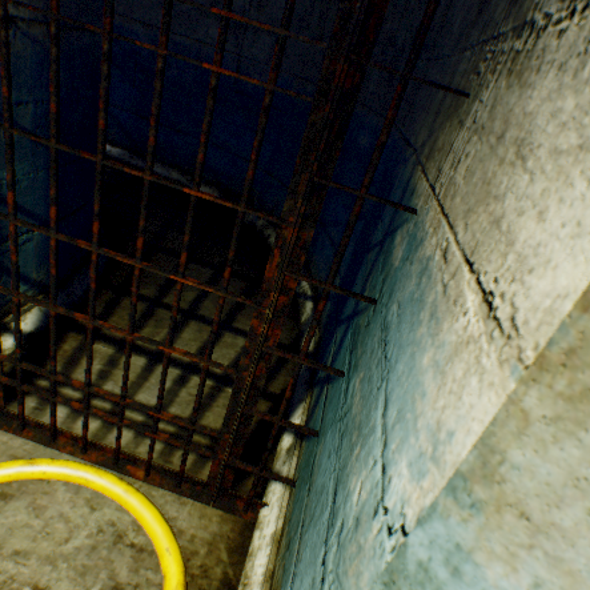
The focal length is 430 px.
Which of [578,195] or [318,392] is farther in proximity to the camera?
[318,392]

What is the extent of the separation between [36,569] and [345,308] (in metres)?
1.63

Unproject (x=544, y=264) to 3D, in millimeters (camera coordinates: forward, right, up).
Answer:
(432, 251, 31)

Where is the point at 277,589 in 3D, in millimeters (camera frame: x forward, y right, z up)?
(1320, -54, -912)

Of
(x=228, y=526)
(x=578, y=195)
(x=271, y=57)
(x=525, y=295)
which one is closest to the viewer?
(x=578, y=195)

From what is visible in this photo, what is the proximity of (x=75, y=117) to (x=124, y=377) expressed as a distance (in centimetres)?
156

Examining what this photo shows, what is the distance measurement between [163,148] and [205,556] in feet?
15.7

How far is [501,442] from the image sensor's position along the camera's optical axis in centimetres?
41

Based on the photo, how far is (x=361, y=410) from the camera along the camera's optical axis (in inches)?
39.8

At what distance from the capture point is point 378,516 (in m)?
0.65

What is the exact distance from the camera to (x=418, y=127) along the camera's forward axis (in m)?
1.75

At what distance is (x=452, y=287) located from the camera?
675mm

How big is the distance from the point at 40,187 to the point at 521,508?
250cm

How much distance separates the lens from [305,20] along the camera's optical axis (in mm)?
3908

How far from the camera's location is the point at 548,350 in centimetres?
37

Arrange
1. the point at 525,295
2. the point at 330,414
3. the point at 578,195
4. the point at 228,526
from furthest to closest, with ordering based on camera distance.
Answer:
the point at 228,526 > the point at 330,414 > the point at 525,295 > the point at 578,195

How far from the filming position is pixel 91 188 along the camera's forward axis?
110 inches

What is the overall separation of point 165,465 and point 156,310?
1.26 metres

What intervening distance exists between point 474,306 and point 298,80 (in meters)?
4.08

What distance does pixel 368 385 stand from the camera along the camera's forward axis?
1.03 metres

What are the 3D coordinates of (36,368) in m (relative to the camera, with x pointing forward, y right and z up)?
(1.73, -1.05, -0.30)

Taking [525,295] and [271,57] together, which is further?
[271,57]

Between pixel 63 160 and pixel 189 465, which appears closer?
pixel 189 465
